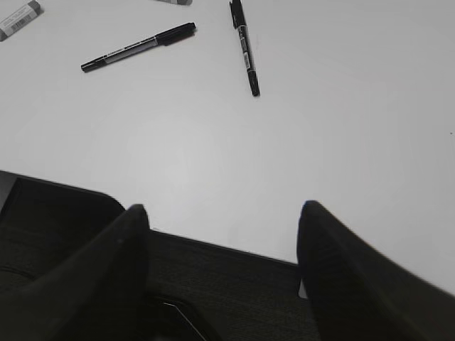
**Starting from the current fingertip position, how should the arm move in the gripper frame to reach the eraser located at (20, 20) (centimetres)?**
24 to the left; 5 up; 36 forward

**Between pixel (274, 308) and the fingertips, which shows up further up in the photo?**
the fingertips

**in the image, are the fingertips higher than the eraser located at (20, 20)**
no

